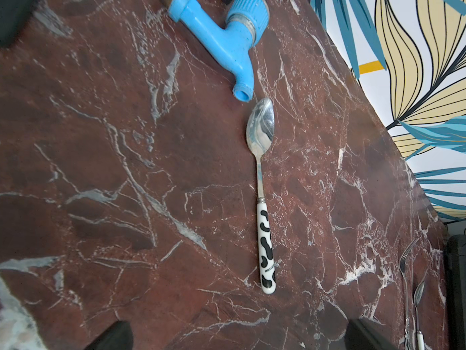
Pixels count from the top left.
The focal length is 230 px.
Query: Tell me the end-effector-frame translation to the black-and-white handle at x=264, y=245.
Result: Right by 2.6 centimetres / down by 4.8 centimetres / forward by 11.6 centimetres
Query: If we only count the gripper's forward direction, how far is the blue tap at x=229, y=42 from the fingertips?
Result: 18.1 centimetres
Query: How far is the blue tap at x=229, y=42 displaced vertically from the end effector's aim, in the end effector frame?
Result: Up by 11.5 centimetres
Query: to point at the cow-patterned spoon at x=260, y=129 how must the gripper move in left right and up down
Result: Right by 2.2 centimetres / up by 4.5 centimetres
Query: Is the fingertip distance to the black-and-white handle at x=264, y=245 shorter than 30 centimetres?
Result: Yes
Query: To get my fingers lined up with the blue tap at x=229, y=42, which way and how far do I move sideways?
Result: Left by 0.8 centimetres
